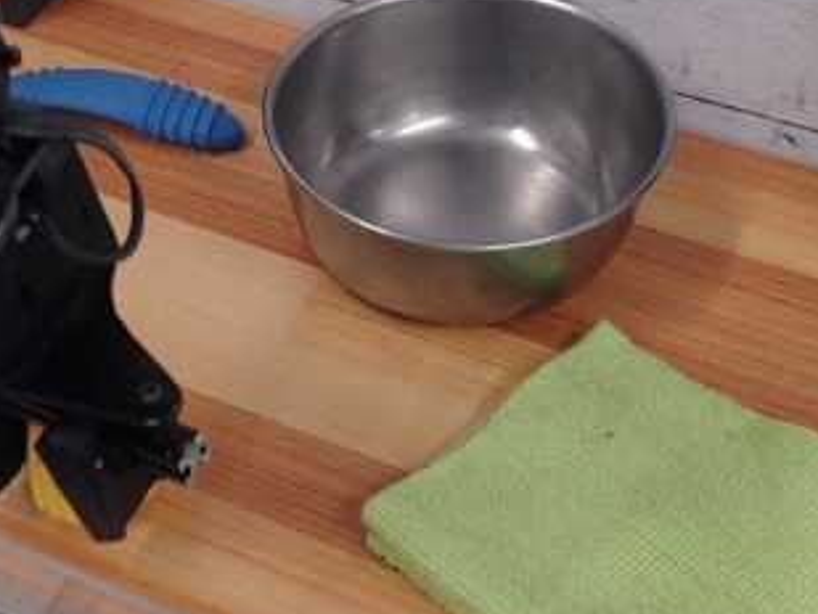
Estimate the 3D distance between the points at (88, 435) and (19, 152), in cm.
6.7
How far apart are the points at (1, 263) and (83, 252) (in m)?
0.029
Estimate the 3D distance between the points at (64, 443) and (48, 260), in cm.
4.2
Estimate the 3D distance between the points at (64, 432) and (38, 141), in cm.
6.8
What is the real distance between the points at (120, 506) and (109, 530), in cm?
1.4
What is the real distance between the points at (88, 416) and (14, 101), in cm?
7.2
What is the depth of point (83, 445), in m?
0.362
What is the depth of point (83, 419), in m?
0.364
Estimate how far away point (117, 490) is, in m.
0.377
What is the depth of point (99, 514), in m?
0.386
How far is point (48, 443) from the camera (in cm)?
36.9
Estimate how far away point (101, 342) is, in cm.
36.0
